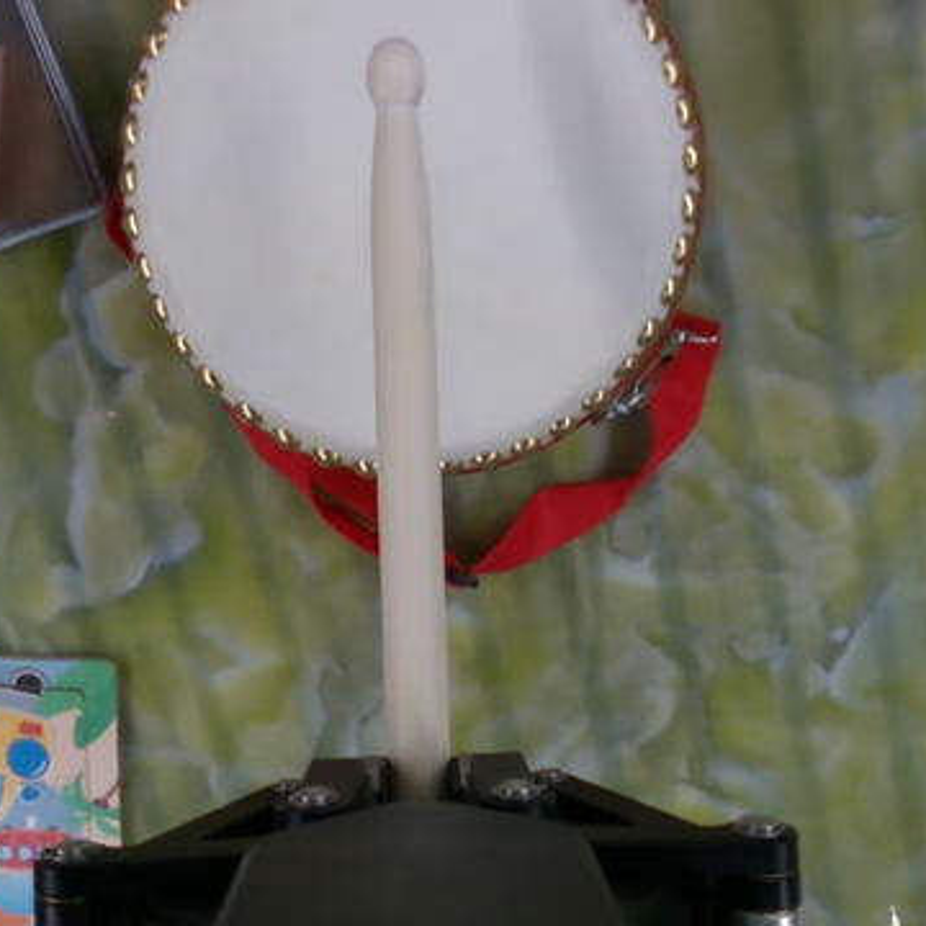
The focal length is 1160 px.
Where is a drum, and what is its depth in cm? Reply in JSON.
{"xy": [559, 114], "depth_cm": 32.2}
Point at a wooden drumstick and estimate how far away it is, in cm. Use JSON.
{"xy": [417, 500], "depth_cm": 17.5}
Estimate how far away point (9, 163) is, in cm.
42.8
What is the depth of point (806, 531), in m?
0.47
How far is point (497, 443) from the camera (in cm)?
35.0
